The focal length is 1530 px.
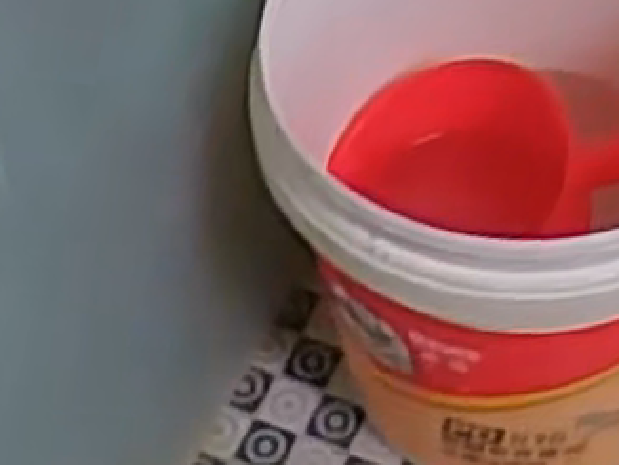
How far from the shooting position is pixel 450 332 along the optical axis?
82.6cm

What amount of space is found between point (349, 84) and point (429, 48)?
0.06 m

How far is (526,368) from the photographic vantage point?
844mm

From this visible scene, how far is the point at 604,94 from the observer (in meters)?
1.02

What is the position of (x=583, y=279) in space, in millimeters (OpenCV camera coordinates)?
(136, 23, 755)

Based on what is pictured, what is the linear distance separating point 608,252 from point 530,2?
0.28 metres

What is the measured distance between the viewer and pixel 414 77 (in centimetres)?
99.4

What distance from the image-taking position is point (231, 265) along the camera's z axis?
101.3cm

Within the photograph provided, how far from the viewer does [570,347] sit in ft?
2.69

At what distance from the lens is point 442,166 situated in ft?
3.35

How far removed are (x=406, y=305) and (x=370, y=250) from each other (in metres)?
0.05

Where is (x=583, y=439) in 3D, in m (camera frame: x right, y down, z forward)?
(0.169, 0.127, 0.929)

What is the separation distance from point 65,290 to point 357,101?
0.951 ft

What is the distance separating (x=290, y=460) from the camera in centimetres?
102.8

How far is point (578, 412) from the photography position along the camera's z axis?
2.927ft

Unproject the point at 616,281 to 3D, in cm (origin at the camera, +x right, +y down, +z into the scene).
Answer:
(15.5, 2.4, 76.4)

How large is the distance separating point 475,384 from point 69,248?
0.25 meters
